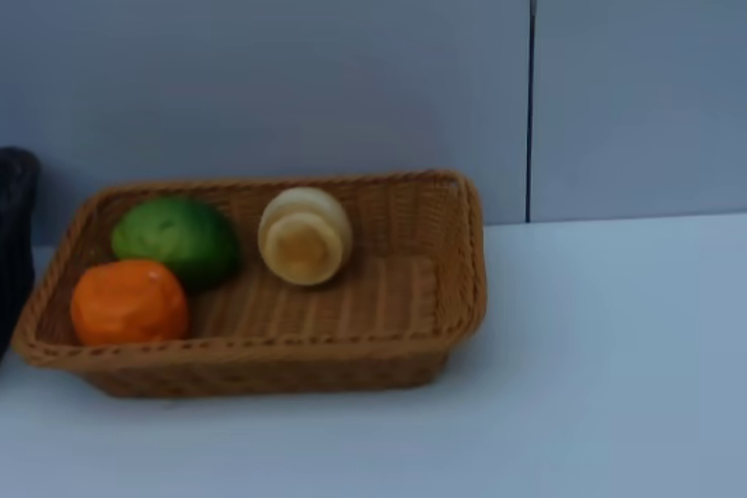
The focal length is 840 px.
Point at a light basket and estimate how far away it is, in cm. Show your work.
Location: (264, 364)
Edges: (33, 295), (484, 276)
Span in pixels = √((484 − 33)² + (295 − 276)²) = 451 px
Real span ≈ 30.2 cm
Depth = focal length × real span ÷ span in pixels = 840 × 30.2 ÷ 451 = 56.2 cm
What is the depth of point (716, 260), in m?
0.656
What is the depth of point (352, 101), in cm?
64.2
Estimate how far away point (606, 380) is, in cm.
56.6
